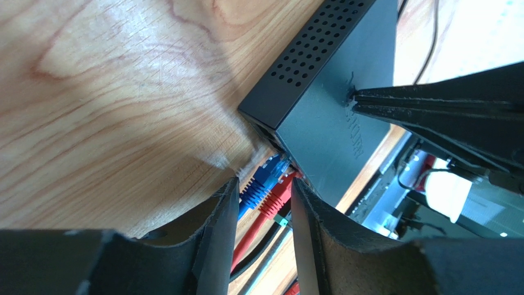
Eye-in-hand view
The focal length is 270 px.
How much do the fingers need to go left or right to get in line with the blue plug? 0.003 m right, approximately.
